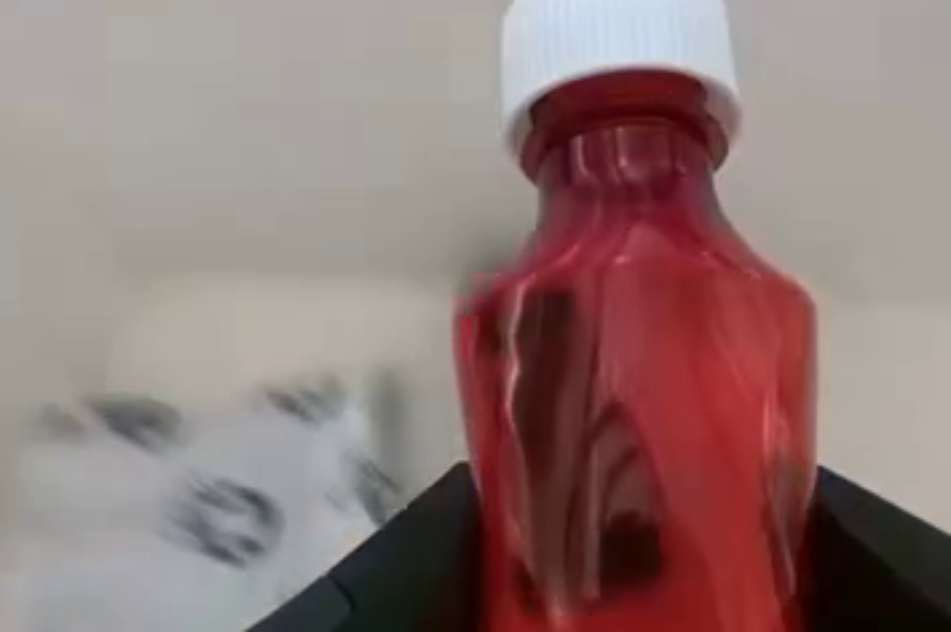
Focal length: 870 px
**Please report the distance between the lens and the white cap located at <620, 28>. Report lengths in centimeters.**
8.8 centimeters

**Work out how far the flat white spotted packet located at <151, 512> is from the camera's viewpoint. Report lengths in centimeters.**
27.1 centimeters

**Where do I need to move, side to side and up and down, to be pointing at the white cap located at <620, 28>? Report lengths in centimeters.**
left: 0.2 centimeters / up: 5.5 centimeters

**Relative to the hand, does the flat white spotted packet located at <151, 512> fall on the left or right?**
left

